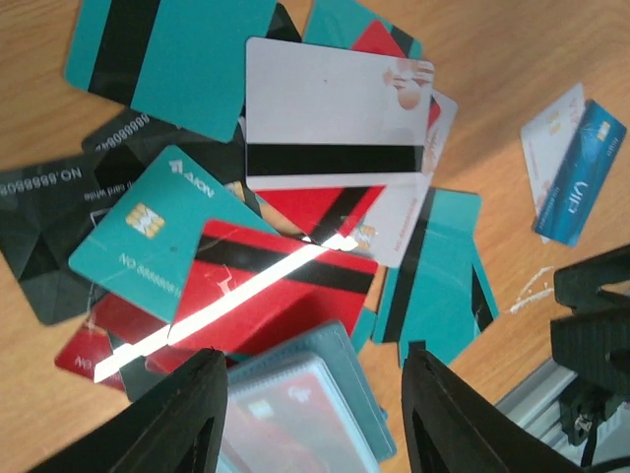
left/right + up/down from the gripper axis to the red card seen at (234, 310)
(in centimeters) 3.3 to the left and 2.6 down
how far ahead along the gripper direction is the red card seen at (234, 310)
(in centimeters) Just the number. 5.7
